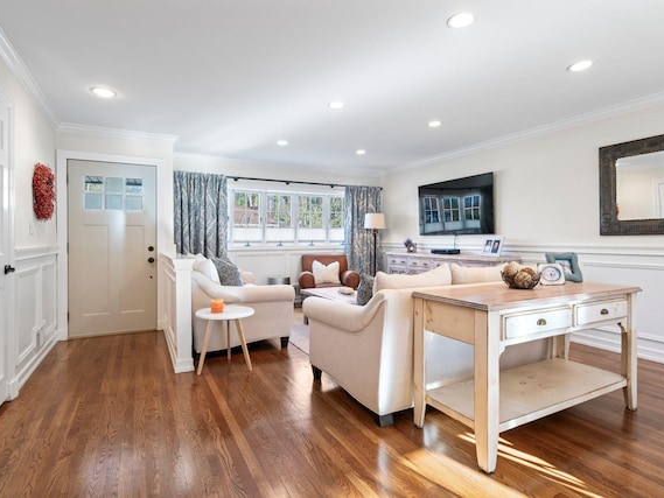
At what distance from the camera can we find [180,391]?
2.79 metres

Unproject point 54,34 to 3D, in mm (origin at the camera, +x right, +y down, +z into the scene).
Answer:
(-1751, -1354, 2378)

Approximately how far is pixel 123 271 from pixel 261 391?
272cm

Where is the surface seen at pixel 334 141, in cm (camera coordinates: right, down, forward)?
(3, -140, 491)

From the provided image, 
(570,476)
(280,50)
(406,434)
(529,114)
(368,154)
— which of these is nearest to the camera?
(570,476)

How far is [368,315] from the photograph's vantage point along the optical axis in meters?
2.25

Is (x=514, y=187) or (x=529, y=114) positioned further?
(x=514, y=187)

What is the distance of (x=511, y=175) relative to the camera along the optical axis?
4741 millimetres

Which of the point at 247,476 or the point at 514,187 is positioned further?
the point at 514,187

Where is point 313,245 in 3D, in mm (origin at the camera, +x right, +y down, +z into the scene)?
(-334, -63, 6777)

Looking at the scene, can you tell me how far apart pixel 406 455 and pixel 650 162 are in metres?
3.52

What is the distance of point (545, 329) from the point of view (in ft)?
6.49

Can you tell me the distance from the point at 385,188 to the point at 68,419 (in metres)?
5.92

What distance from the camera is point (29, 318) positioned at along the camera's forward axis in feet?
10.4

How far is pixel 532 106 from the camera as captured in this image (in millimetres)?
3635

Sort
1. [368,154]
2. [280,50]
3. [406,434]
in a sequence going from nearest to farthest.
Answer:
[406,434]
[280,50]
[368,154]

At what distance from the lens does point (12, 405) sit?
2.55 metres

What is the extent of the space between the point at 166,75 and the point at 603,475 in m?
3.72

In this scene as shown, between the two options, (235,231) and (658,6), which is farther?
(235,231)

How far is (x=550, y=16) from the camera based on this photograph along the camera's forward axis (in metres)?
2.17

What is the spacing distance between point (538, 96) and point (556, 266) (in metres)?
1.74

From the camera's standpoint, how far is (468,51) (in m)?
2.56

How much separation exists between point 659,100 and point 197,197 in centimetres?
538
